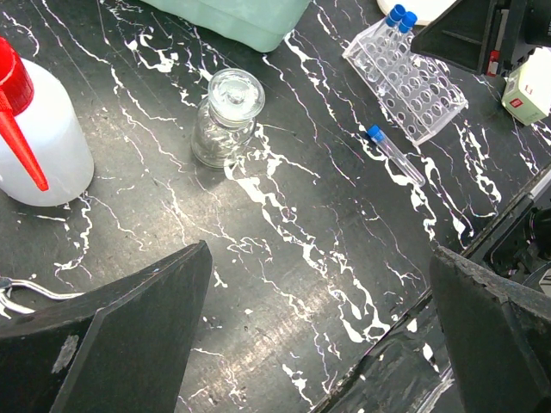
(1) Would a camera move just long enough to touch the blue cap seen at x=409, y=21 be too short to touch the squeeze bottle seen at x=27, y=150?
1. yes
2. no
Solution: 2.
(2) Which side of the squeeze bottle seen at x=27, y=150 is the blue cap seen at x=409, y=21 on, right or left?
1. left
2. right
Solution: 2.
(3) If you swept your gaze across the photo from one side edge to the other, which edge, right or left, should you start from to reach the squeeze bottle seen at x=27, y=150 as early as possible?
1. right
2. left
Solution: 2.
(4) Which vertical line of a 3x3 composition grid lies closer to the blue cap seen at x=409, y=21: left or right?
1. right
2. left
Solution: 1.
